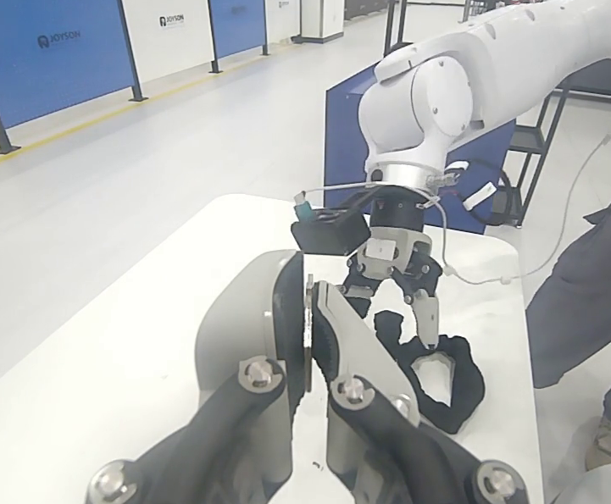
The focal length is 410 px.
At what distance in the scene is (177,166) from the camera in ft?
8.829

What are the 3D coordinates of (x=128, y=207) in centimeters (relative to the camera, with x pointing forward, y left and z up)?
(221.0, 95.4, 23.7)

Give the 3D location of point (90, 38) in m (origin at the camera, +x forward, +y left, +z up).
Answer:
(3.357, 1.747, 1.732)

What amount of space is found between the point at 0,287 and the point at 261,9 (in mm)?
5220

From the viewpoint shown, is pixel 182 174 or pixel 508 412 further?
pixel 182 174

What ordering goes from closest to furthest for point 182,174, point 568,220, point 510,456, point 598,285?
point 510,456 < point 598,285 < point 568,220 < point 182,174

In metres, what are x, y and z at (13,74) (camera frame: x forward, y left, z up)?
(2.826, 2.025, 1.234)

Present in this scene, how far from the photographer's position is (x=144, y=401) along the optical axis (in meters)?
0.438

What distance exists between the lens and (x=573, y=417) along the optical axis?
1.119m

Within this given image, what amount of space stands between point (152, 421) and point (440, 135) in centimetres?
41.2

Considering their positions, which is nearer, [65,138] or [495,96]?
[495,96]

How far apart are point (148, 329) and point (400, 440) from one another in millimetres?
512

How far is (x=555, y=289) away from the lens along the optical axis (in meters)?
0.904

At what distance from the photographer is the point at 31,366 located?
474 millimetres

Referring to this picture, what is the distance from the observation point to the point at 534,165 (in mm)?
2405

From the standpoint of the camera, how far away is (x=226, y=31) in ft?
16.368

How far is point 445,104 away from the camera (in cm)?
38.6

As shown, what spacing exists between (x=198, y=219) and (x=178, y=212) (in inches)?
58.01

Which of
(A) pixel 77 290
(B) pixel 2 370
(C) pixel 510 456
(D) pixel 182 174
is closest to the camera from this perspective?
(C) pixel 510 456

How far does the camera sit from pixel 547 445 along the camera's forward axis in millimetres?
1053

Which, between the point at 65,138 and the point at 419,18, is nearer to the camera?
the point at 65,138

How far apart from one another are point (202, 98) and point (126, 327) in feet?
13.128

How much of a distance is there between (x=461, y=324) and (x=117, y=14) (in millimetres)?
4115
